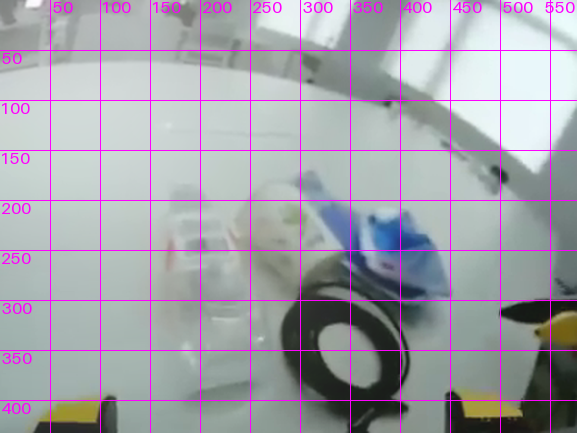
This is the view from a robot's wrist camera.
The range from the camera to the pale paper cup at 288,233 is 10 inches.
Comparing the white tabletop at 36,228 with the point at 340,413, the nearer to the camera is the point at 340,413.
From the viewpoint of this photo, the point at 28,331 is 6 inches away.
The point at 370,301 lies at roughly 11 inches from the camera.
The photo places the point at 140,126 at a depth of 17 inches.
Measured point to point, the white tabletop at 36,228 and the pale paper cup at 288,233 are 9 inches apart.
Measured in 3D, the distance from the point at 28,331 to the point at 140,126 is 14 inches.
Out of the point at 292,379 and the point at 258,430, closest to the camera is the point at 258,430.
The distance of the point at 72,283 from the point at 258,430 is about 7 inches.
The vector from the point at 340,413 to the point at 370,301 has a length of 5 inches.
